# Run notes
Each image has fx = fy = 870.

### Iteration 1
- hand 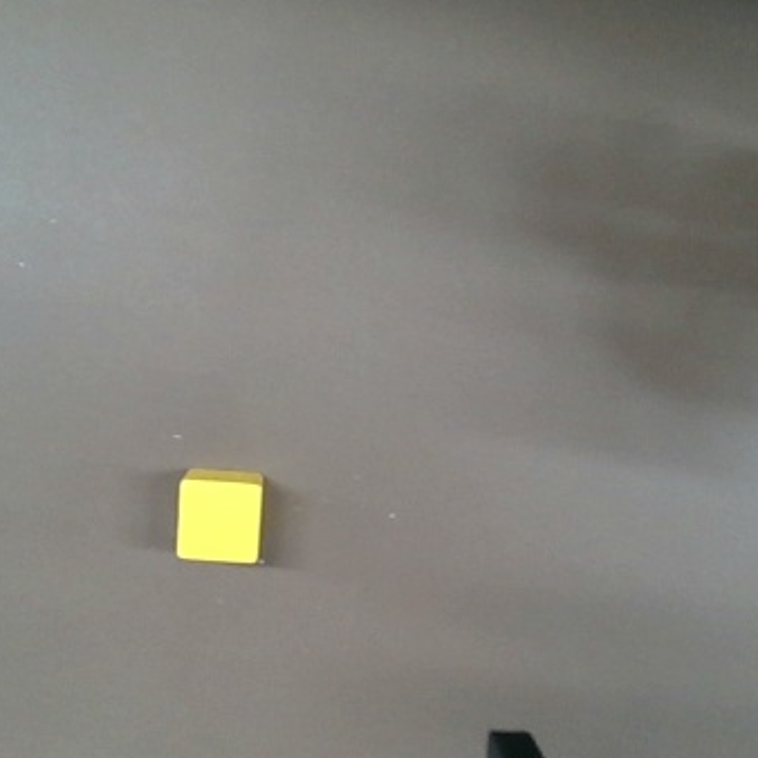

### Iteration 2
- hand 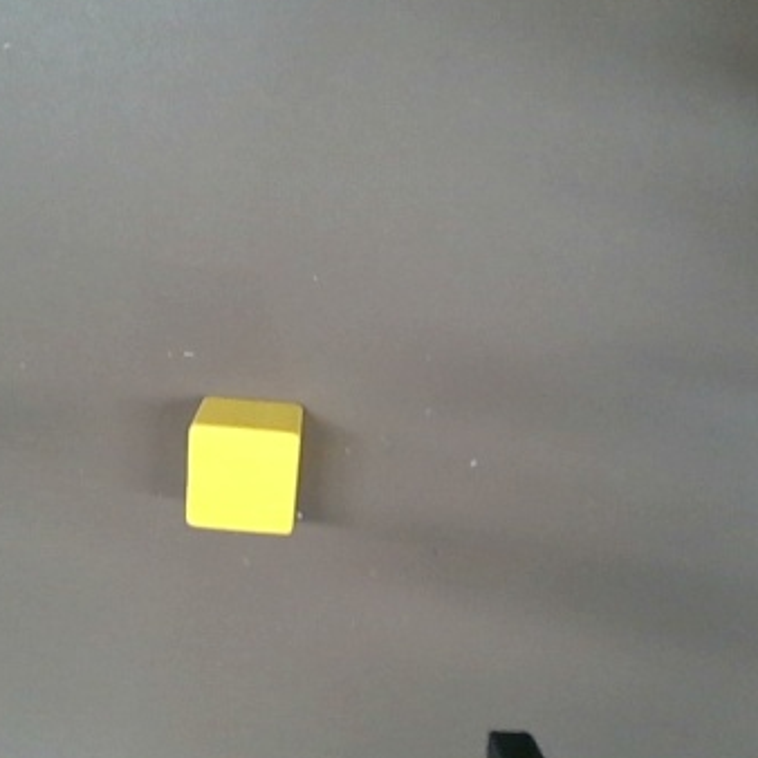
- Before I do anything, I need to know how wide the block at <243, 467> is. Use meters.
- About 0.051 meters across.
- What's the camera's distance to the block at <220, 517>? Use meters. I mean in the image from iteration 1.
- I'd say 0.529 meters.
